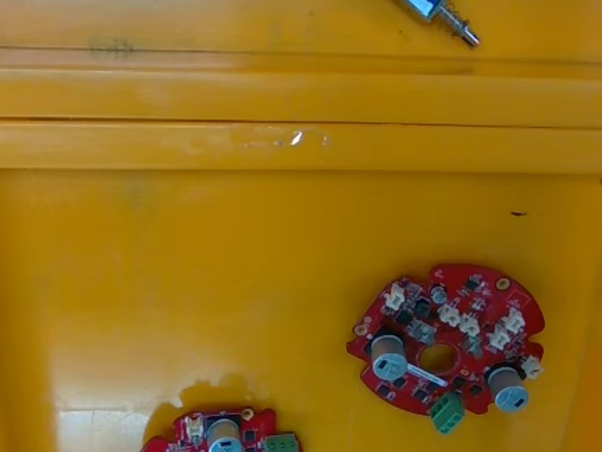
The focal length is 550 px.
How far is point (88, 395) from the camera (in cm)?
27.6
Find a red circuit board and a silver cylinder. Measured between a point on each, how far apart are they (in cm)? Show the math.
Red circuit board: pixel (410, 310), depth: about 25.6 cm
Silver cylinder: pixel (223, 440), depth: about 26.0 cm
Offset in the image plane: about 10.8 cm
Depth offset = 26.0 - 25.6 = 0.4 cm
Distance = sqrt(offset in the image plane^2 + depth offset^2) = sqrt(10.8^2 + 0.4^2) = 10.8 cm
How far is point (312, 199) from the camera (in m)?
0.247
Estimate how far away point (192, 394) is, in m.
0.278
